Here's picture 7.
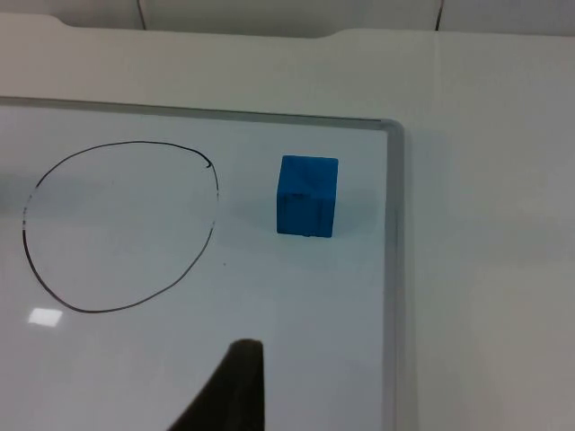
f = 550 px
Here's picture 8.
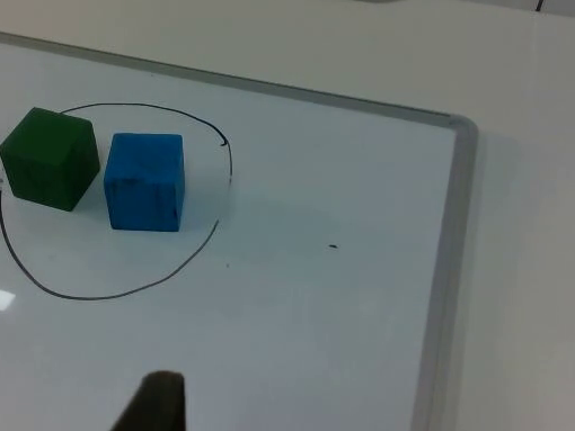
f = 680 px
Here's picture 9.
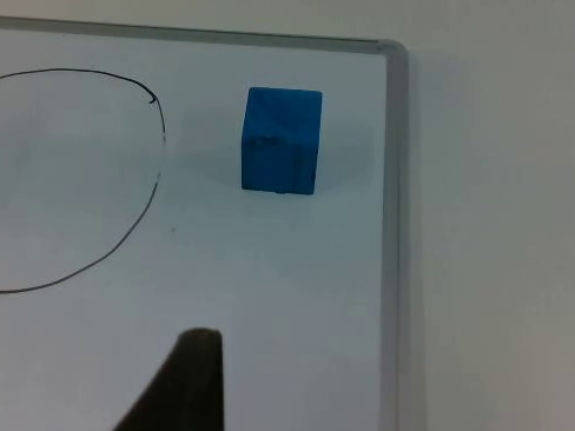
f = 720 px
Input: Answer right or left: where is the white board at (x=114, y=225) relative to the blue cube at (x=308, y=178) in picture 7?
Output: left
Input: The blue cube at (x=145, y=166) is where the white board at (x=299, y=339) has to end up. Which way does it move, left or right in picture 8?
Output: left
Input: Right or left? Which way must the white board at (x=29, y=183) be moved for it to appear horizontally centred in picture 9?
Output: right
